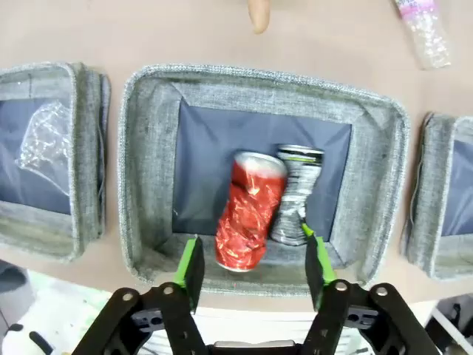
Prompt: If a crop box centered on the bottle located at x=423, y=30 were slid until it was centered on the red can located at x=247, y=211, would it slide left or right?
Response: Left.

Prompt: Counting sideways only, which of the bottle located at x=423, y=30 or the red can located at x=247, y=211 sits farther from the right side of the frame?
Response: The red can.

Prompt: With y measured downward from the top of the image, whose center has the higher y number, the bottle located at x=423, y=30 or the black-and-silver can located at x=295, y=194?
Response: The black-and-silver can.

